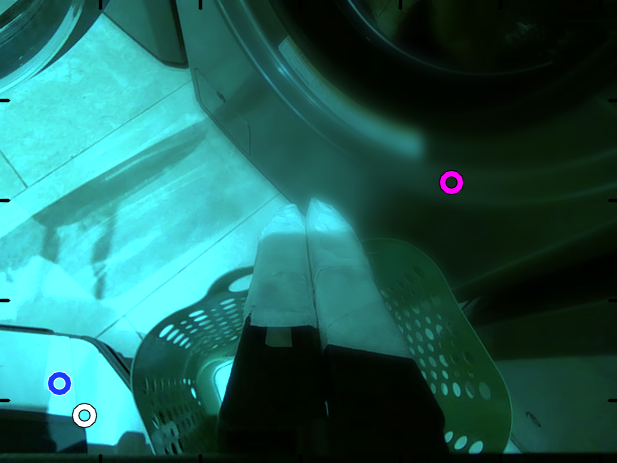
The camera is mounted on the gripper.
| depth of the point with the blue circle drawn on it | 18 inches |
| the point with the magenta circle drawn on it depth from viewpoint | 18 inches |
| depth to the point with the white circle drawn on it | 18 inches |
